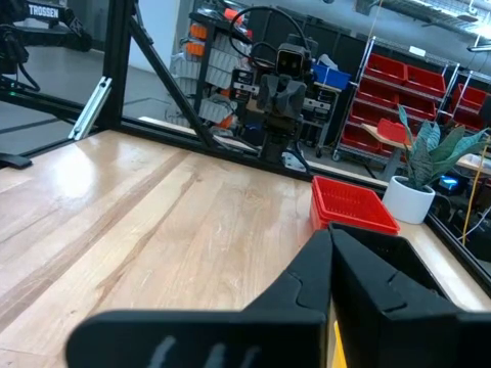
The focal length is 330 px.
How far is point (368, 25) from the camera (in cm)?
426.0
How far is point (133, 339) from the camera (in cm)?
3.5
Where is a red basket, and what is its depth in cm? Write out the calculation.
Location: (384, 67)
Endpoints: (367, 63), (407, 76)
Span in the image = √((407 − 367)² + (76 − 63)²) = 42 px
Physical span ≈ 48.2 cm
Depth = focal length × physical span ÷ span in the image = 330 × 48.2 ÷ 42 = 378.7 cm
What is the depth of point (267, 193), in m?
0.620
